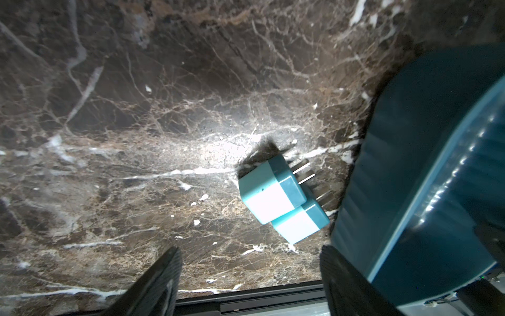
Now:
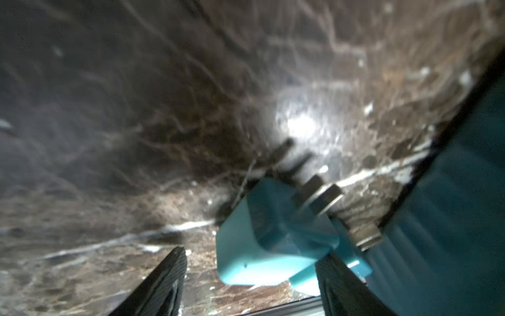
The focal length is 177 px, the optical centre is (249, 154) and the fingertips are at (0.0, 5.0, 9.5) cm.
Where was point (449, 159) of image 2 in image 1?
[366, 142]
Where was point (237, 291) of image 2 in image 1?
[233, 254]
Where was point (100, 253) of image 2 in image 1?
[154, 183]
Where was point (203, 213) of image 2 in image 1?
[222, 162]
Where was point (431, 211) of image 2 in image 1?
[361, 176]
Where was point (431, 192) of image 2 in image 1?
[360, 164]
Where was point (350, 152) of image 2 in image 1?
[309, 132]
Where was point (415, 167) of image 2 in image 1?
[353, 151]
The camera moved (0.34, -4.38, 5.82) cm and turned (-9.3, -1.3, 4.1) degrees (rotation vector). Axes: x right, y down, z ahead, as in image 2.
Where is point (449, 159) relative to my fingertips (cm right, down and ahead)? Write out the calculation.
Match in image 1: (366, 142)
Lens distortion: small
Without the rotation = (366, 142) rotated by (9.3, 1.3, -4.1) degrees = (373, 103)
Parallax in x = 373 - 449 = -76 px
Pixels from centre = 373 - 249 = 124 px
Depth = (focal length * move right - pixels from centre * move ahead) / parallax = (177 * 0.34 - 124 * 5.82) / (-76) = (60.18 - 721.68) / (-76) = -661.5 / (-76) = 8.7 cm
Right of the camera = (x - centre x) * depth / focal length = (449 - 249) * 8.7 / 177 = 9.8 cm
Down from the camera = (y - centre y) * depth / focal length = (159 - 154) * 8.7 / 177 = 0.2 cm
Offset = (right, down, depth) - fingertips = (9.8, 0.2, 8.7) - (0.0, 5.0, 9.5) = (9.8, -4.8, -0.8) cm
Would closing now pinch that exact spot? no
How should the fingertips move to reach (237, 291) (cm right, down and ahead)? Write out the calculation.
Match in image 1: (233, 254)
Lens distortion: small
Without the rotation = (233, 254) rotated by (9.3, 1.3, -4.1) degrees = (244, 220)
Parallax in y = 220 - 291 = -71 px
Pixels from centre = 220 - 154 = 66 px
Depth = (focal length * move down - pixels from centre * move ahead) / parallax = (177 * (-4.38) - 66 * 5.82) / (-71) = (-775.26 - 384.12) / (-71) = -1159.38 / (-71) = 16.3 cm
Right of the camera ~ -1.1 cm
Down from the camera ~ 11.8 cm
Offset = (right, down, depth) - fingertips = (-1.1, 11.8, 16.3) - (0.0, 5.0, 9.5) = (-1.1, 6.8, 6.8) cm
Would closing now pinch that exact spot? no
